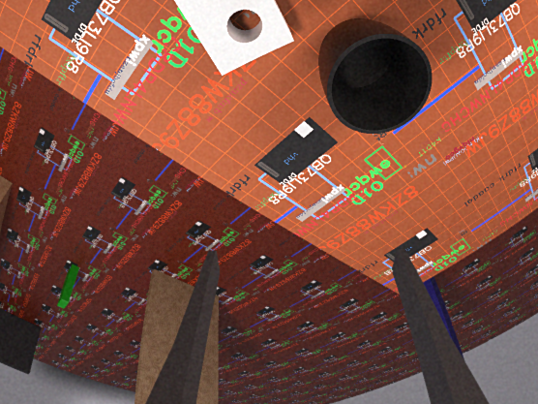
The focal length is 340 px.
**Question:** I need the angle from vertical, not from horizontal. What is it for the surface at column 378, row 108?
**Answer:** 4°

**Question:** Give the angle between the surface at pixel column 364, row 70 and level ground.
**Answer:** 0°

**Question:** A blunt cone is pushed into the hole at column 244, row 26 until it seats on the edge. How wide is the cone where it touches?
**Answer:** 3.1 cm

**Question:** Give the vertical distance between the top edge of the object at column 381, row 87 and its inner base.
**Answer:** 7.6 cm

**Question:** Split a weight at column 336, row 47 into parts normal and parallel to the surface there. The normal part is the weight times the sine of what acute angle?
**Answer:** 1°

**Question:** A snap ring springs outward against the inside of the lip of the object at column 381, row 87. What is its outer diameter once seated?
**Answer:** 8.8 cm

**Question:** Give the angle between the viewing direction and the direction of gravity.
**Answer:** 45°

